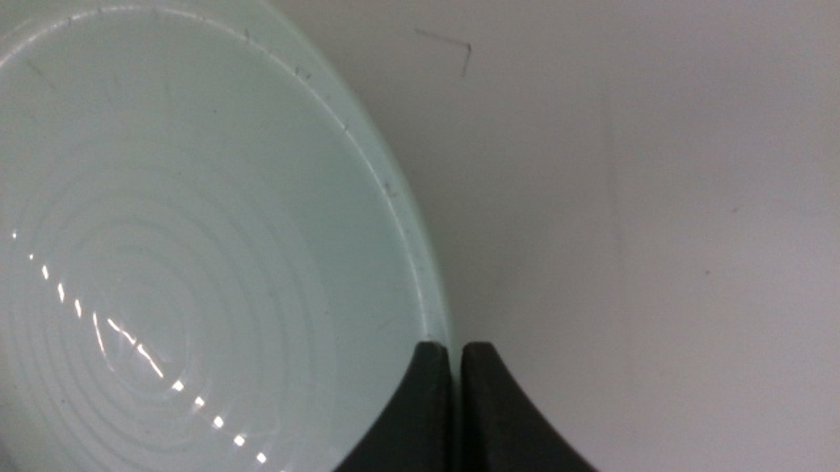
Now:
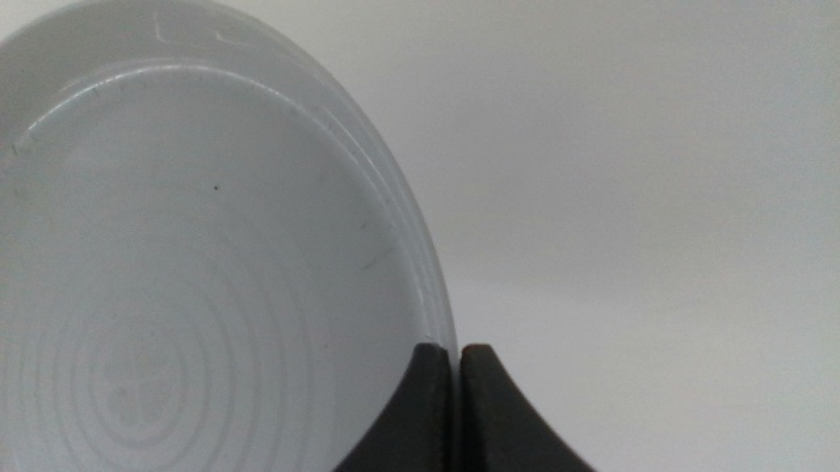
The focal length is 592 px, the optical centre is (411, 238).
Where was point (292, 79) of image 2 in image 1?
out of view
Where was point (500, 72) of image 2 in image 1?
out of view
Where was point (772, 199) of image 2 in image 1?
out of view
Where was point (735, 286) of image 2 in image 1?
out of view
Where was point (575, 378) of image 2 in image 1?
out of view
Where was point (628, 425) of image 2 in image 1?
out of view
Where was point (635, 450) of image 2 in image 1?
out of view
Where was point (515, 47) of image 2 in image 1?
out of view
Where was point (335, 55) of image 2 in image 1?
out of view
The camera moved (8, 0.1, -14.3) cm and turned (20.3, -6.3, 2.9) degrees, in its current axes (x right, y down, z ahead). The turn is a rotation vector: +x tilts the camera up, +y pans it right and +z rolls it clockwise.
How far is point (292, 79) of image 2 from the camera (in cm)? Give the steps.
Same point in image 1: out of view, so can't triangulate
Depth ≈ 30.8 cm
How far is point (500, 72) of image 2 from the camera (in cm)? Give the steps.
Same point in image 1: out of view, so can't triangulate
Depth ≈ 27.4 cm
